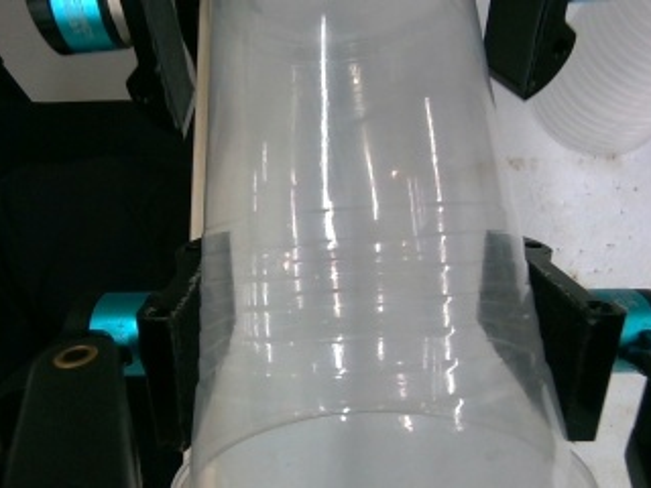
Input: How much depth separates point (595, 261) from point (94, 232)? Report lengths in cm. Round it. Tell me briefly.
Output: About 13 cm.
Input: Is point (619, 283) set back farther from the camera than point (47, 324)?
Output: no
Input: Estimate how far from the lens point (15, 295) is. Report lengths in cm. Round it. Tell me briefly.
Output: Approximately 33 cm.
Input: How far into the scene is point (129, 255), counting from the camera? Report lengths in cm. Round it. Tell me briefly.
Output: Close to 35 cm.
Input: Looking at this photo, what's the depth of point (98, 153)? Report lengths in cm. Round it. Tell me briefly.
Output: Roughly 45 cm from the viewpoint.
